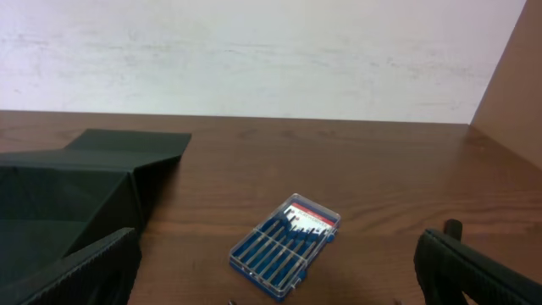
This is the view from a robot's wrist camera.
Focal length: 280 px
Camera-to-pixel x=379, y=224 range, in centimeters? approximately 34.7 cm
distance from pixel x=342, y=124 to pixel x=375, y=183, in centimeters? approximately 20.8 cm
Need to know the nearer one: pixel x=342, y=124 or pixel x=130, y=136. pixel x=130, y=136
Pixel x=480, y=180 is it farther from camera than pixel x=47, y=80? no
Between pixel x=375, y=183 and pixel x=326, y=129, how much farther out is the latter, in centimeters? approximately 15.6 cm
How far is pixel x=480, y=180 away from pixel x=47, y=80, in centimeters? approximately 82.2 cm
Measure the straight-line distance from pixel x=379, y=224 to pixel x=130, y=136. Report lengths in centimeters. approximately 44.2 cm
